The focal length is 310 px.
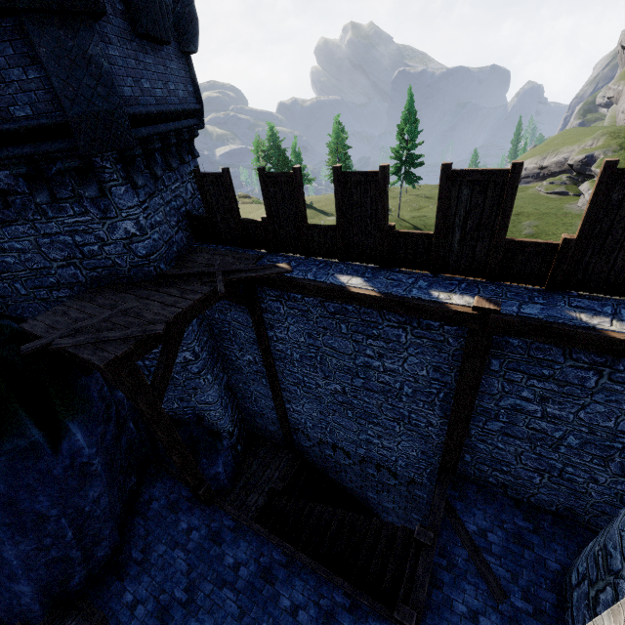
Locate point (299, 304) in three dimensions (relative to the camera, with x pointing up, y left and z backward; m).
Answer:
(0.19, 0.31, -7.32)

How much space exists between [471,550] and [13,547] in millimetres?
9213

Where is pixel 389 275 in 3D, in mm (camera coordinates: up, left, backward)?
(755, -1580, -6441)

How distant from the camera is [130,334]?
5.50 m

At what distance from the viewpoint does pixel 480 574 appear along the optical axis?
20.5ft

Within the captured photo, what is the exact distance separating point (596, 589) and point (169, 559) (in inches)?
317

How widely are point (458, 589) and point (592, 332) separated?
18.0 feet

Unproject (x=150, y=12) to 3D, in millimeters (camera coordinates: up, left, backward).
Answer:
(5965, 3210, -6207)

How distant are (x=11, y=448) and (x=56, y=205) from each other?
15.7 ft

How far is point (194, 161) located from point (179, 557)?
426 inches

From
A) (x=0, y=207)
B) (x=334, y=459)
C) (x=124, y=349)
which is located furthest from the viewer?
(x=334, y=459)

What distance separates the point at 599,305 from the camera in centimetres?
492

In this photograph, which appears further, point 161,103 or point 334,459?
point 334,459

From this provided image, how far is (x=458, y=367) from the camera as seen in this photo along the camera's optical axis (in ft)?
20.0

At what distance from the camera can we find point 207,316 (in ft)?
31.7

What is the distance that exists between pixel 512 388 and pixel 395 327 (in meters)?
2.35

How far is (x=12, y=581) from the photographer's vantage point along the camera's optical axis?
6328 mm

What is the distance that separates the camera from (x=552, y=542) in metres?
6.54

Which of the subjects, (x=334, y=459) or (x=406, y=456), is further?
(x=334, y=459)

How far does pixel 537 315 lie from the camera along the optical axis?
16.0ft

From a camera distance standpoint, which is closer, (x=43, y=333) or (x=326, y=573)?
(x=43, y=333)

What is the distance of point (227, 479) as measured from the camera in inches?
426

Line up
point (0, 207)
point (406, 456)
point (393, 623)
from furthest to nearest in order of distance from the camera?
point (406, 456)
point (0, 207)
point (393, 623)
